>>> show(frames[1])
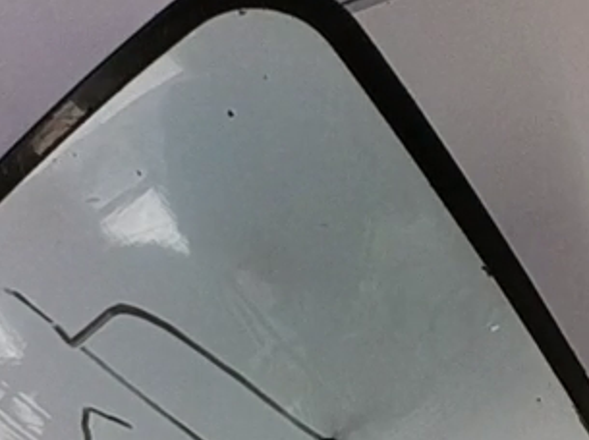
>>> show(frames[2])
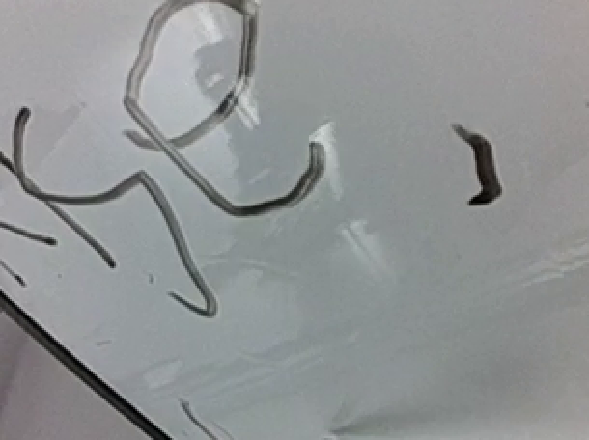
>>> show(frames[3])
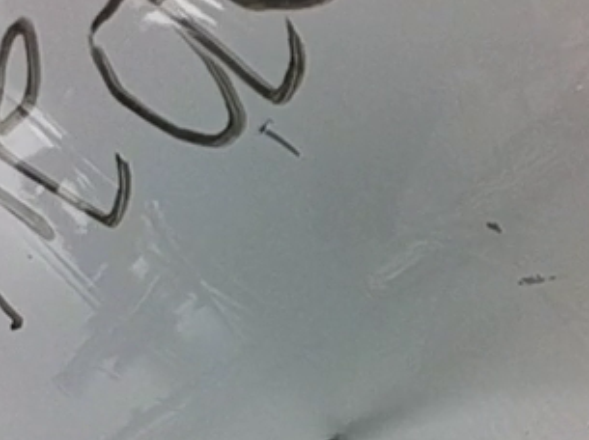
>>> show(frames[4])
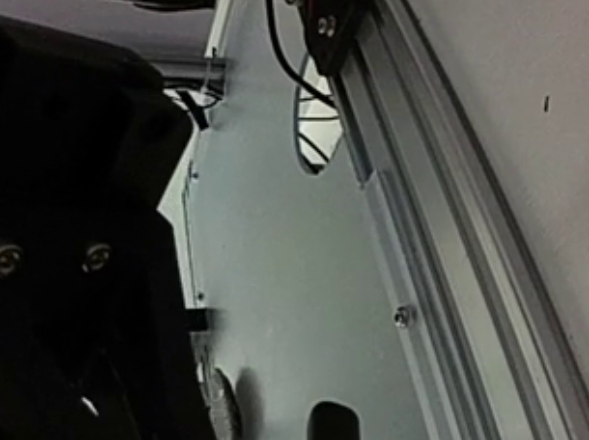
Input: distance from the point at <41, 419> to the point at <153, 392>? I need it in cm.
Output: Approximately 2.8 centimeters
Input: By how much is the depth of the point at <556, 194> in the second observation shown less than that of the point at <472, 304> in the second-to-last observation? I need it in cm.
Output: 3.1 centimeters
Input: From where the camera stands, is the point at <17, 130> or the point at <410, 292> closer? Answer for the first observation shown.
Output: The point at <410, 292>
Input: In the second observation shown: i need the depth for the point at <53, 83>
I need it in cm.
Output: Approximately 10.1 centimeters
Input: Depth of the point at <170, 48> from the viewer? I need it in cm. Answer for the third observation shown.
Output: Approximately 9.3 centimeters
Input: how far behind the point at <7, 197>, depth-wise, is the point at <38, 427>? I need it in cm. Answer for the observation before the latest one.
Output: Approximately 4.3 centimeters
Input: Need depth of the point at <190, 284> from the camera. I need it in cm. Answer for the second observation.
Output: Approximately 12.6 centimeters
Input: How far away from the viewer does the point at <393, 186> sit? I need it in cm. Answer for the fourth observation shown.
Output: Approximately 35.2 centimeters
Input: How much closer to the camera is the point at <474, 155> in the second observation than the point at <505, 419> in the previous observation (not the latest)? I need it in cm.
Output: 5.1 centimeters
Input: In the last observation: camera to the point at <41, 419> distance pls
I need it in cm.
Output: Approximately 9.6 centimeters
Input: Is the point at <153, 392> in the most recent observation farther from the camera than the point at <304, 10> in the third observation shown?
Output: Yes
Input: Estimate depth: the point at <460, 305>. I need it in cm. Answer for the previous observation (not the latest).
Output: Approximately 11.8 centimeters
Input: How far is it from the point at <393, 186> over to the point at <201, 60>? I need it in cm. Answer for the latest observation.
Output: Approximately 45.4 centimeters
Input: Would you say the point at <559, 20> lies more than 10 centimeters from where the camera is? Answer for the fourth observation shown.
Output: Yes
